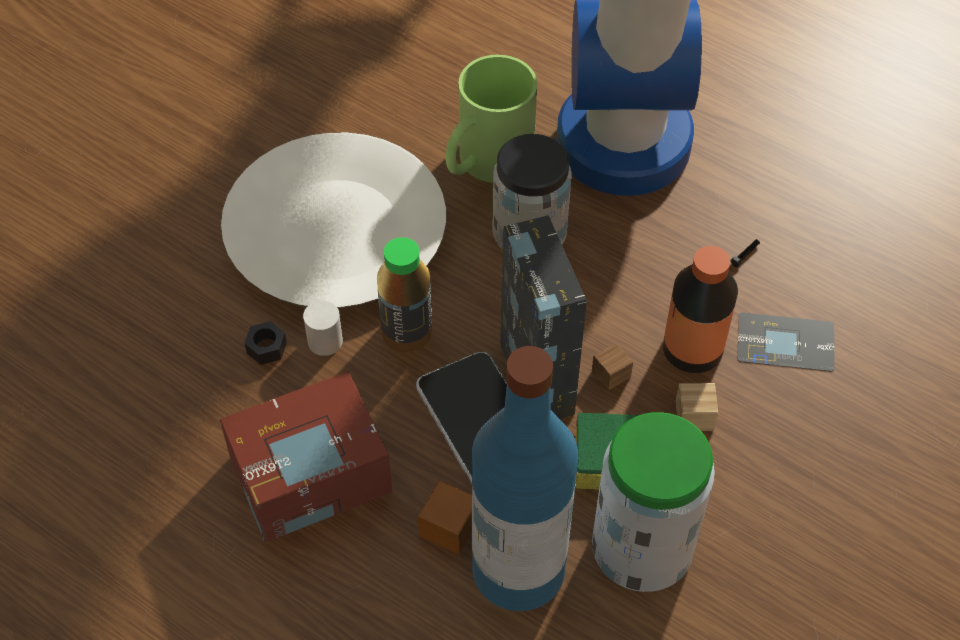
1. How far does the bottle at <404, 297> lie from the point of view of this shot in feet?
4.1
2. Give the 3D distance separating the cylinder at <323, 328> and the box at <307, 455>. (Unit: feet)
0.5
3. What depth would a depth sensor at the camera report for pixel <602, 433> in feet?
4.1
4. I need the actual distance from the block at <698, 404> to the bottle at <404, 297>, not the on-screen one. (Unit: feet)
0.9
